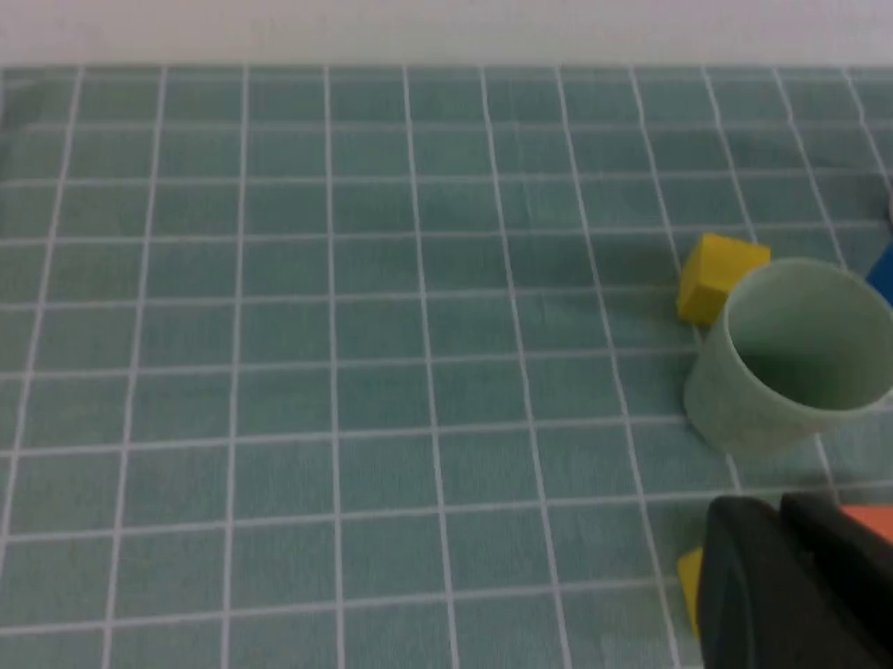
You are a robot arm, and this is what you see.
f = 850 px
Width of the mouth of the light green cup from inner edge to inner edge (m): 0.073
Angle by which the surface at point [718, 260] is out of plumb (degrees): 88
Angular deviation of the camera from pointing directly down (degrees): 31
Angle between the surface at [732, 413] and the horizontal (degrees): 80
